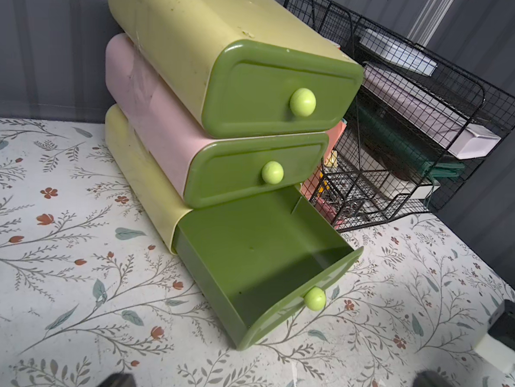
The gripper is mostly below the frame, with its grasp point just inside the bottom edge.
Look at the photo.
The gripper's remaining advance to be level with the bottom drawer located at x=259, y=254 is 25.4 cm.
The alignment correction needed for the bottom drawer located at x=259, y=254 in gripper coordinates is 1.3 cm left and 11.8 cm down.
